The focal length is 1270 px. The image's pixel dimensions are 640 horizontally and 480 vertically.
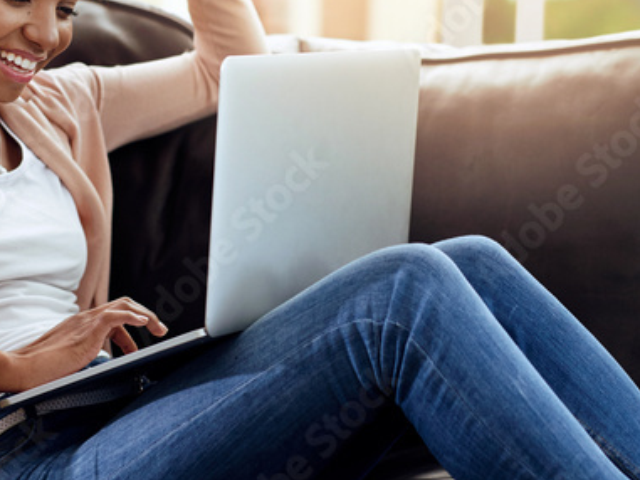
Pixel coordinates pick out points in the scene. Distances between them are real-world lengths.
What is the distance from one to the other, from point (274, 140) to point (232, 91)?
0.19 feet

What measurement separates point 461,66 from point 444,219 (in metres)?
0.24

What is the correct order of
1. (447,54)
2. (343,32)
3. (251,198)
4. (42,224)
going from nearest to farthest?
(251,198) → (42,224) → (447,54) → (343,32)

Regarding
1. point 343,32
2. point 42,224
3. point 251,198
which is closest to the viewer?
point 251,198

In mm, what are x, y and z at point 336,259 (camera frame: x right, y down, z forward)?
(18, 19, 1286)

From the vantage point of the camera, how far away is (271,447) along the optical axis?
3.87 ft

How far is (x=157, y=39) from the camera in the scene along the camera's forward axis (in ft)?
5.88

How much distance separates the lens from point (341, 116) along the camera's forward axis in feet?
3.91

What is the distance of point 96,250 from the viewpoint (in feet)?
4.98

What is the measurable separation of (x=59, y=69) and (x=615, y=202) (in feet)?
2.35

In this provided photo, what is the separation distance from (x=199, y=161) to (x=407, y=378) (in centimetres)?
67

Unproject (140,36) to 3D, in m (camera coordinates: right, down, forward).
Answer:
(-0.25, -0.29, 1.79)

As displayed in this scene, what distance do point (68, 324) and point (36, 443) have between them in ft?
0.47

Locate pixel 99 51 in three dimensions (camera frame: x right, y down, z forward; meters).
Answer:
(-0.30, -0.26, 1.76)

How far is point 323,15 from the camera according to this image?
16.2 feet

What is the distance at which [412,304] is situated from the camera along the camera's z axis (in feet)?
3.73

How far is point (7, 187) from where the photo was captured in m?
1.41

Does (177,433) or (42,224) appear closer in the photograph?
(177,433)

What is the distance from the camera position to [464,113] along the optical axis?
161 centimetres

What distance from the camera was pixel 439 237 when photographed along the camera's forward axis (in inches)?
61.7

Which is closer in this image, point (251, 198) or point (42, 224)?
point (251, 198)

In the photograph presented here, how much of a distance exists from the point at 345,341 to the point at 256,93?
0.24 metres

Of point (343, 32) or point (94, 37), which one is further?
point (343, 32)
